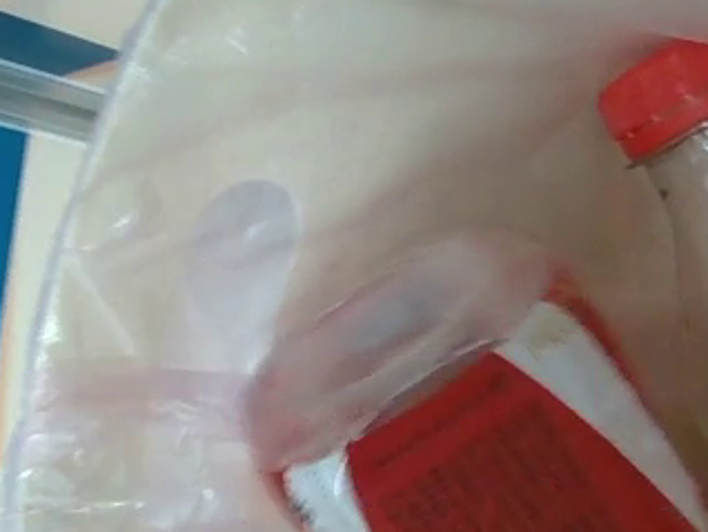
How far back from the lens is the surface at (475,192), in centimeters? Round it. 22
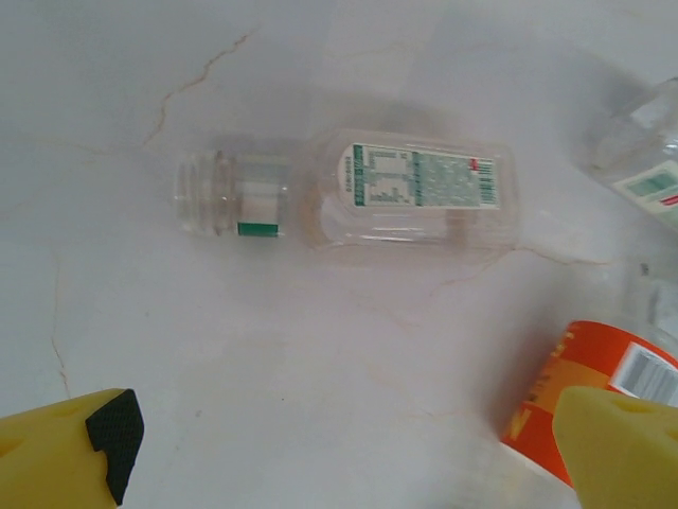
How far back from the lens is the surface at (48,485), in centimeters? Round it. 7
